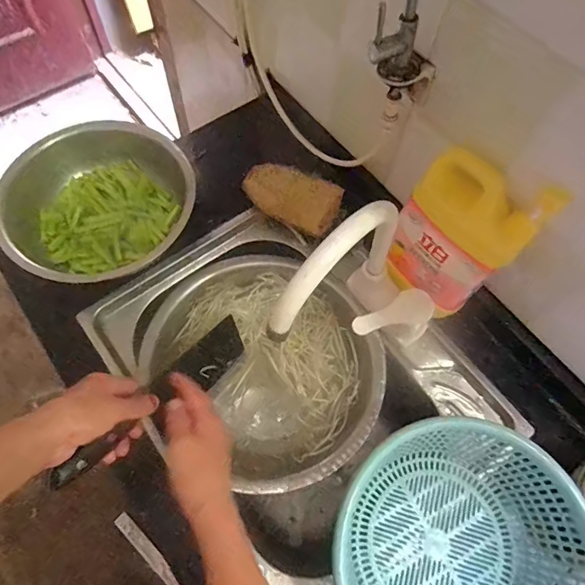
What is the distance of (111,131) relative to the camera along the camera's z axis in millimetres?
706

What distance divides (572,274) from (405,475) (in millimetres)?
320

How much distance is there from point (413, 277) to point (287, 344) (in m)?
0.206

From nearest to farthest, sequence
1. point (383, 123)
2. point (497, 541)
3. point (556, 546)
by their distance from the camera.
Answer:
point (556, 546), point (497, 541), point (383, 123)

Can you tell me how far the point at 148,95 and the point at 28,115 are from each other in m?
0.476

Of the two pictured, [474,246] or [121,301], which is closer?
[474,246]

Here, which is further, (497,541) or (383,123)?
(383,123)

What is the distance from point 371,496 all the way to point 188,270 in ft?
1.358

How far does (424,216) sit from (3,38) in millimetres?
1647

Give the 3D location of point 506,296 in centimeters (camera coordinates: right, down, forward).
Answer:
(30.0, 0.6, 59.9)

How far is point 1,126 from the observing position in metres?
1.637

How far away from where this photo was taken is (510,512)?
513mm

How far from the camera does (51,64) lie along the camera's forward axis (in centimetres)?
172.6

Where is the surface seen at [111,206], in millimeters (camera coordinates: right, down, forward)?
(-270, -127, 649)

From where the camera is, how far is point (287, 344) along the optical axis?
637mm

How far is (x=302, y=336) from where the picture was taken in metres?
0.644

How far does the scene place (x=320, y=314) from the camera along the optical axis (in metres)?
0.670

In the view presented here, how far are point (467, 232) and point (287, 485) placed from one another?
386 mm

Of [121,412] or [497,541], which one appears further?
[497,541]

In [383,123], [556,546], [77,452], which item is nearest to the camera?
[77,452]

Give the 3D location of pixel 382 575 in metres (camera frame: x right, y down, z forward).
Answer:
(0.105, 0.331, 0.491)

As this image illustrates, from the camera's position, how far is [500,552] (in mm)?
507

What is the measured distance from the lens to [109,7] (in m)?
1.718
